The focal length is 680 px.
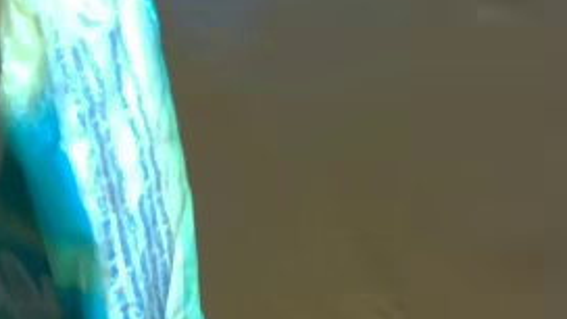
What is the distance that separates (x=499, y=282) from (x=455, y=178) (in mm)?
54

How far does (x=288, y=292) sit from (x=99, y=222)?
0.26 metres

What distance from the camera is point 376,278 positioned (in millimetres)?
311

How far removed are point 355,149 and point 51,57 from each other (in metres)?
0.21

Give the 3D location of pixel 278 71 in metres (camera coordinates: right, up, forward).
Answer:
(-0.003, 0.033, 0.261)

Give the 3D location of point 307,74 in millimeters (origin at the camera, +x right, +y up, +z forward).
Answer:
(8, 32, 259)

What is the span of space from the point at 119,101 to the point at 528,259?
0.765 ft

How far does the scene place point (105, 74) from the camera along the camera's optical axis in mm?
84

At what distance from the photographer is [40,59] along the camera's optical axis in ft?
0.23

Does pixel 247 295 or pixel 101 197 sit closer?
pixel 101 197

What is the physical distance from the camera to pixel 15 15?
2.79 inches

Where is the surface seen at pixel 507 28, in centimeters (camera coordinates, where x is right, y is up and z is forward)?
(6.9, 4.2, 23.3)

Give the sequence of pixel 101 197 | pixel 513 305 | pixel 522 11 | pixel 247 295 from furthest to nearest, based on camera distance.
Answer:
1. pixel 247 295
2. pixel 513 305
3. pixel 522 11
4. pixel 101 197

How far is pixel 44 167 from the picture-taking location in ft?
0.24

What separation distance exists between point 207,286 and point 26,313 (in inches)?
10.14

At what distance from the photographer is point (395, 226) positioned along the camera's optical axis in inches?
11.47

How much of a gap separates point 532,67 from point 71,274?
19.8 cm

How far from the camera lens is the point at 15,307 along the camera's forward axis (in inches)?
3.42

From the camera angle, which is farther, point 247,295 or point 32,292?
point 247,295

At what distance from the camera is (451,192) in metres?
0.28

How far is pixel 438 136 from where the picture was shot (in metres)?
0.26

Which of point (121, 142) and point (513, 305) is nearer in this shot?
point (121, 142)

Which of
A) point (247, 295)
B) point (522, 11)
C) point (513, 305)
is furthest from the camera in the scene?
point (247, 295)
